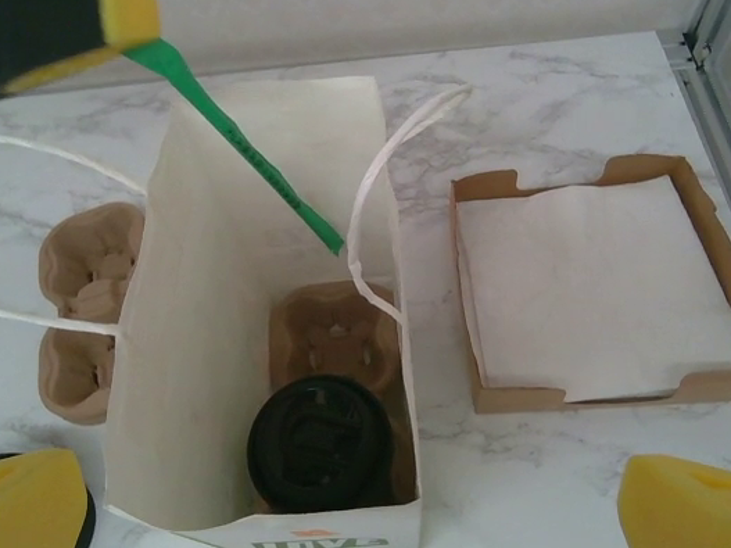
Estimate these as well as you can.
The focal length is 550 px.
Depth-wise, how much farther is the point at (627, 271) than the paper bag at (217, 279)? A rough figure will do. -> 131 mm
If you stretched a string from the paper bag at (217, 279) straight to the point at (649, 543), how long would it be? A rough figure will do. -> 289 mm
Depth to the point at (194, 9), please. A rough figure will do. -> 663 mm
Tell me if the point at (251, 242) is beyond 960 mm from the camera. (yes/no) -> no
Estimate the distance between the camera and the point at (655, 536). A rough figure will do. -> 86 mm
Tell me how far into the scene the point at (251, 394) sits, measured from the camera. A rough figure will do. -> 389 mm
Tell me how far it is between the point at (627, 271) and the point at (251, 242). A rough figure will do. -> 315 mm
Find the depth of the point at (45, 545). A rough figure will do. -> 83 mm
